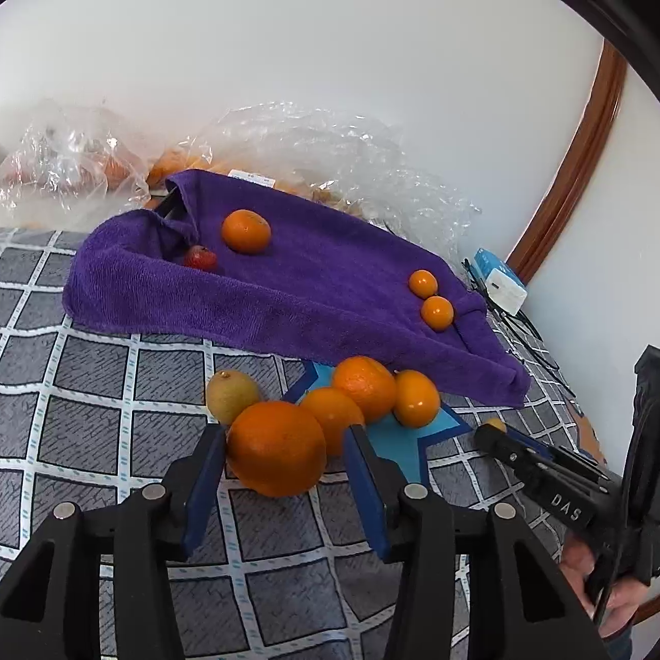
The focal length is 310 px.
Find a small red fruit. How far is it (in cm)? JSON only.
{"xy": [199, 258], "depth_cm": 19.6}
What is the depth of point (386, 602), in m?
0.103
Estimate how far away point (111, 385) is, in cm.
13.6
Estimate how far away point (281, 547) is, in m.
0.112
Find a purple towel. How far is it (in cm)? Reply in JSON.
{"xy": [290, 300], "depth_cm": 17.0}
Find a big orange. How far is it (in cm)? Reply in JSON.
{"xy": [277, 447], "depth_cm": 11.0}
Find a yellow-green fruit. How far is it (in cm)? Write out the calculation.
Pixel: (232, 395)
Edges: (208, 410), (250, 377)
Size in pixels = √((250 − 208)² + (410 − 377)²) = 53 px
Physical size ≈ 2.5 cm
Depth = focal length × physical size / size in pixels = 310 × 2.5 / 53 = 14.6 cm
